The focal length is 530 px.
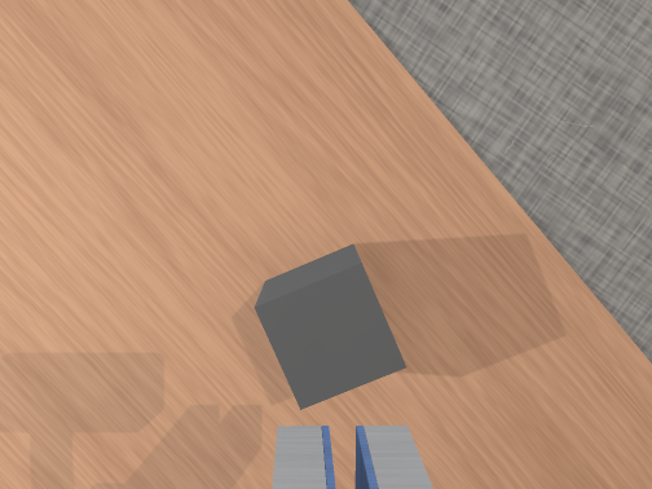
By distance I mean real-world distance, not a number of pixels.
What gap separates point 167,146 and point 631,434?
0.919ft

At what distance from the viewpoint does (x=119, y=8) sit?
249 mm

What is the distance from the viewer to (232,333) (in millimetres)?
276

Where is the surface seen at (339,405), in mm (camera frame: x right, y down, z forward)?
(7, 84, 284)

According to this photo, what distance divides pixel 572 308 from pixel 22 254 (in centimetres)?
28.2

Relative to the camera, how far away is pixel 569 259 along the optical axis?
0.904 ft

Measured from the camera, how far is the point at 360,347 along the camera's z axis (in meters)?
0.23

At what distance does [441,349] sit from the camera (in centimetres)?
28.0

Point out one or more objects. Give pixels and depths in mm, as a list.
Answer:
- cube [327, 327]: 226 mm

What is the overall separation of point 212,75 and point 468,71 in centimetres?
12.5

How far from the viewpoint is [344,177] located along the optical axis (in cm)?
26.4

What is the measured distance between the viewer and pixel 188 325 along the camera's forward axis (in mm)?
275

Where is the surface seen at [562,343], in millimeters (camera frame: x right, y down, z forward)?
(120, 50, 280)

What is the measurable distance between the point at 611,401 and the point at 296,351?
0.17 m

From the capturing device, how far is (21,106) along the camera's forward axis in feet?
0.84
